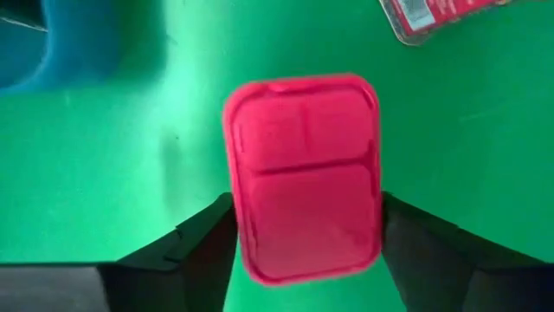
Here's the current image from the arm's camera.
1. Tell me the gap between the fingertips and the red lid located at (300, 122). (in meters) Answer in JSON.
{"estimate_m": 0.041}
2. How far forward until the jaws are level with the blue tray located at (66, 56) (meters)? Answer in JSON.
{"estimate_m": 0.021}
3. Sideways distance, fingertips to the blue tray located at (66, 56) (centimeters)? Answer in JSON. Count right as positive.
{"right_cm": -9.5}
